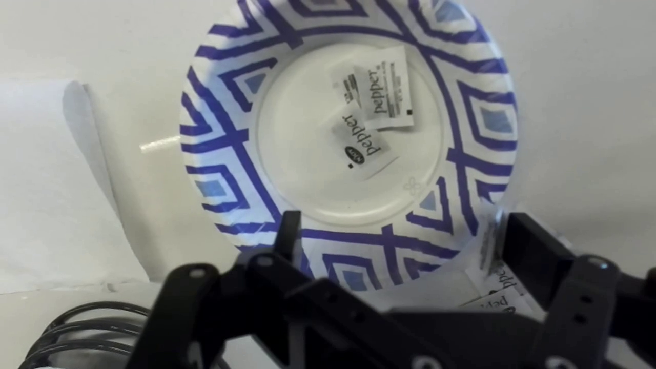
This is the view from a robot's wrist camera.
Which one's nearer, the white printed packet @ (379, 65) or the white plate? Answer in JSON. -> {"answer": "white printed packet"}
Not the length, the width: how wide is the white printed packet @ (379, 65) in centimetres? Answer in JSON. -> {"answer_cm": 2.4}
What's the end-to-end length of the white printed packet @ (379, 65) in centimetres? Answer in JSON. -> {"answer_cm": 3.6}
